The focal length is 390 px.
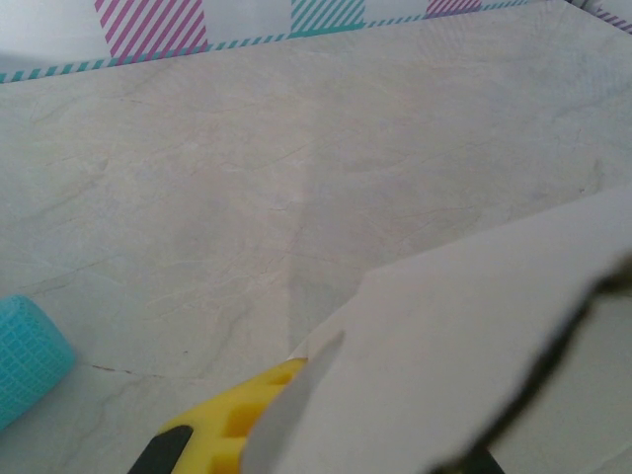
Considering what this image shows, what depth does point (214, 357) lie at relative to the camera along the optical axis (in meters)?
0.18

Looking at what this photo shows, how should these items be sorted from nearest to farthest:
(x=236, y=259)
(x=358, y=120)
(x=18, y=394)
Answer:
(x=18, y=394) → (x=236, y=259) → (x=358, y=120)

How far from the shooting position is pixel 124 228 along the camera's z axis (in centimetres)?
21.7

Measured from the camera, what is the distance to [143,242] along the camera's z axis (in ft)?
0.69

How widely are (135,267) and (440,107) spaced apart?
26.1 cm

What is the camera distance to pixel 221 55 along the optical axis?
13.47 inches

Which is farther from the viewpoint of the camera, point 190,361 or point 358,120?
point 358,120

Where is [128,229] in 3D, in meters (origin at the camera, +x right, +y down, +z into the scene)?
(-0.102, -0.005, 0.216)

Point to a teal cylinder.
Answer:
[30,356]

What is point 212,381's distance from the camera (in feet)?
0.55

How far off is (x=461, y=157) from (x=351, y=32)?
0.655ft

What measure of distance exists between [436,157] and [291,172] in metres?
0.11

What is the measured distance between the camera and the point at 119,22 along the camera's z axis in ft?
1.07

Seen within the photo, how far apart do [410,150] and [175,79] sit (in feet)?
0.64

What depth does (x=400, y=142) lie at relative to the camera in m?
0.28

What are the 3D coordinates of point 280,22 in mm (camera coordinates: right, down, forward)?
(-30, -218, 388)

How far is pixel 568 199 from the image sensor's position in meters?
0.26

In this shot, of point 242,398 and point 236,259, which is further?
point 236,259
